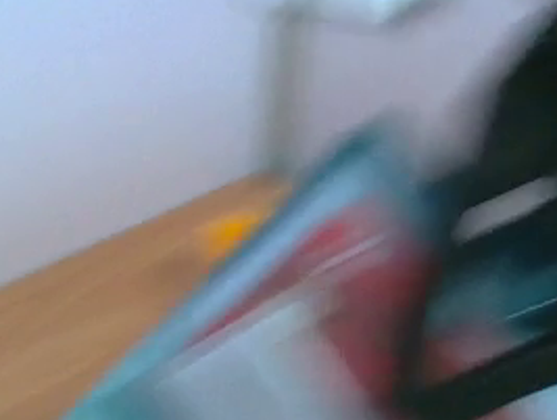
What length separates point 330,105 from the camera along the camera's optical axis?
98.7 centimetres

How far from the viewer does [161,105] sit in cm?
85.0

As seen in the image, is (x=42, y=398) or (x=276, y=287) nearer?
(x=276, y=287)

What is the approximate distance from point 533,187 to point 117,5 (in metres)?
0.652

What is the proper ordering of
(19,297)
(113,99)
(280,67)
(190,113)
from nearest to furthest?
(19,297) < (113,99) < (190,113) < (280,67)

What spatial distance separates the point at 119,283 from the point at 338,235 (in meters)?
0.588

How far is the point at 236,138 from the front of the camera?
0.965 meters

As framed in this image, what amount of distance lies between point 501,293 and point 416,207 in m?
0.027

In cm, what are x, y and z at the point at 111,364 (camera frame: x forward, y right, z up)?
(64.7, -13.4, -12.4)

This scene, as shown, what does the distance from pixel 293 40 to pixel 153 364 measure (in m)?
0.807

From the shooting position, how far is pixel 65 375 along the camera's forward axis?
63.2 cm

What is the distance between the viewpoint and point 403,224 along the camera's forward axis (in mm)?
187

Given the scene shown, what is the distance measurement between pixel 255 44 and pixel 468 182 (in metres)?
0.779

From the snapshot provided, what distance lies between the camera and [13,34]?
27.05 inches

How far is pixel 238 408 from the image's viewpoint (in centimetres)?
19.2

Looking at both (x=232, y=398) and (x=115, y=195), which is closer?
(x=232, y=398)

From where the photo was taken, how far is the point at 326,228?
192 millimetres

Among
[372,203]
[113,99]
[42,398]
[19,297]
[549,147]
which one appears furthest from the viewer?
[113,99]

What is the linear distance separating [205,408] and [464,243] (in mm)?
73

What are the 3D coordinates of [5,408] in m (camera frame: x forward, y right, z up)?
(0.593, -0.203, -0.147)

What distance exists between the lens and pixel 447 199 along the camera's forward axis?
0.598ft

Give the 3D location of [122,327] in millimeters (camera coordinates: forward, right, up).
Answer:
(694, -134, -100)

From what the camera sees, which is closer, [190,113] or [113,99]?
[113,99]
